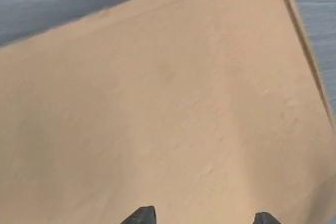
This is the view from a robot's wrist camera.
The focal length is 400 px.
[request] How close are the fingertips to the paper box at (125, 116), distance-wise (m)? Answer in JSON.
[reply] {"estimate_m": 0.12}
